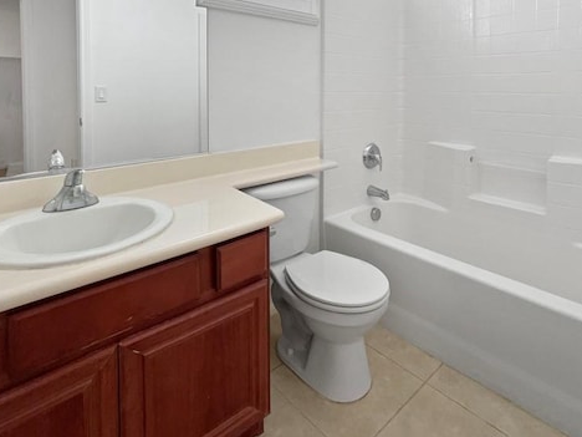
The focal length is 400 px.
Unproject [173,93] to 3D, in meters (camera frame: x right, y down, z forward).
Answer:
(-0.45, -0.48, 1.52)

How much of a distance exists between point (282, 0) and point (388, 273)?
4.48 ft

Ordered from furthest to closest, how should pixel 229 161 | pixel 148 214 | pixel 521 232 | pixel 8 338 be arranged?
1. pixel 521 232
2. pixel 229 161
3. pixel 148 214
4. pixel 8 338

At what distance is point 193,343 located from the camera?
3.54 ft

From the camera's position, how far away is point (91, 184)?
135cm

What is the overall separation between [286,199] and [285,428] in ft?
2.84

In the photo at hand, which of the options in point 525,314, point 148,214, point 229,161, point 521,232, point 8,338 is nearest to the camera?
point 8,338

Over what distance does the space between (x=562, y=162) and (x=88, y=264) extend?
6.62 ft

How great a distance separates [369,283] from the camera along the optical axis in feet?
5.13

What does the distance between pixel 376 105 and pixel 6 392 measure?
215 cm

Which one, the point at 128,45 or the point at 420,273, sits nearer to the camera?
the point at 128,45

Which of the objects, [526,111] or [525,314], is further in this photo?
[526,111]

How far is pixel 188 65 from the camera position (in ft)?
5.06

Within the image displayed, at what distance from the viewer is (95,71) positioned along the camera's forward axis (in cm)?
133

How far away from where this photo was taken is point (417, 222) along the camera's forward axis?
2486 mm

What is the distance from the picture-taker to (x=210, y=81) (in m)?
1.63

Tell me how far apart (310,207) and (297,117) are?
1.63 ft

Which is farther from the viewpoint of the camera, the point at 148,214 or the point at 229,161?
the point at 229,161

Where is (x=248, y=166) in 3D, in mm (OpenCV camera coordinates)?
(-191, -237, 1777)

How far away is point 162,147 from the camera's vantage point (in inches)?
60.0

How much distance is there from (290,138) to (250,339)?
42.5 inches

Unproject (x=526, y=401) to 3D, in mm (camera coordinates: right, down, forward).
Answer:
(881, 679, 1489)

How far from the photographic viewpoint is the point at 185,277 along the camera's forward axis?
1.02 metres
